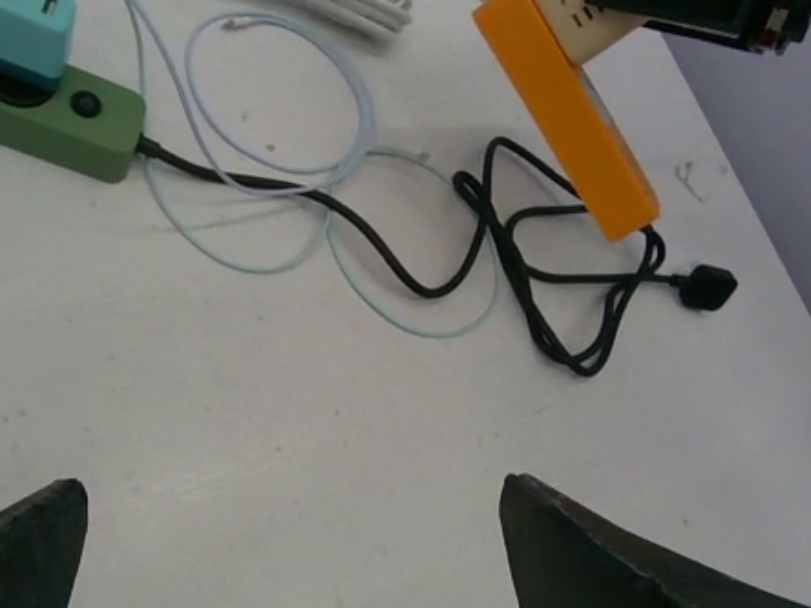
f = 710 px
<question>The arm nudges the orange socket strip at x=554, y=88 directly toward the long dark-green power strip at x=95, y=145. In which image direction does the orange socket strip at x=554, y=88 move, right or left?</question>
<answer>left</answer>
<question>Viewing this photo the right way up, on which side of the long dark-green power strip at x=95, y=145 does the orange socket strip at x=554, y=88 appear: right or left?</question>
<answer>right</answer>
